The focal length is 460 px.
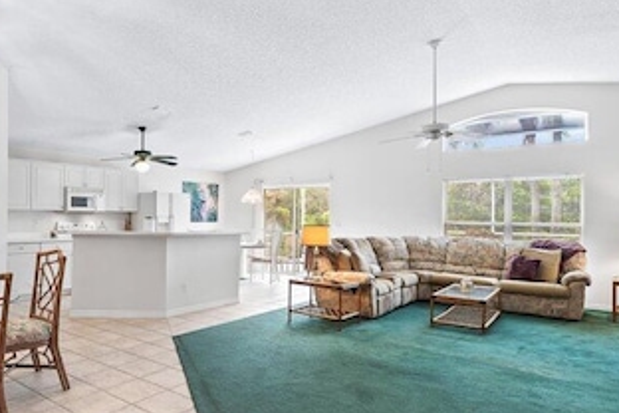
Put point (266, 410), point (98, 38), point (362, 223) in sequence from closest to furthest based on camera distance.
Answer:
1. point (266, 410)
2. point (98, 38)
3. point (362, 223)

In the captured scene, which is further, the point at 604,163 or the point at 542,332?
the point at 604,163

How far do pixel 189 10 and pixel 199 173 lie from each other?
640cm

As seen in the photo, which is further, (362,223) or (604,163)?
(362,223)

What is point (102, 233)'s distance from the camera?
494 cm

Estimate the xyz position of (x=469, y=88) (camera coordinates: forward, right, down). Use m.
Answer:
(7.58, 2.15, -1.71)

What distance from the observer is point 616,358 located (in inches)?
187

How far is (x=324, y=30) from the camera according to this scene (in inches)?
183

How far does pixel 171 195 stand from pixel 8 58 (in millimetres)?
4870

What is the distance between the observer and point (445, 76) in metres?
6.74

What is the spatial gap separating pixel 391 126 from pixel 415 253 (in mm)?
2338

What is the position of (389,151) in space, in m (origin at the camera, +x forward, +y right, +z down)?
(8.69, 1.24, -0.94)

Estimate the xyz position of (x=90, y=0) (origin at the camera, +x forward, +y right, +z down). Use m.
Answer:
(3.35, -1.72, -1.60)

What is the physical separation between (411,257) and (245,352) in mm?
4216

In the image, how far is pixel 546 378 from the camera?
402 cm

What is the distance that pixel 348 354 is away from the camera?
4.26 m

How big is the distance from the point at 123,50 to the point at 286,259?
583 cm

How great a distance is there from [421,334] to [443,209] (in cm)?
350

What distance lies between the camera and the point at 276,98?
6312 mm

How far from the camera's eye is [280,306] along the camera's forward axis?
623 centimetres

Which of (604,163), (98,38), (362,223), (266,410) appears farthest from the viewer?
(362,223)

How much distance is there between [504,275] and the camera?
7.06m
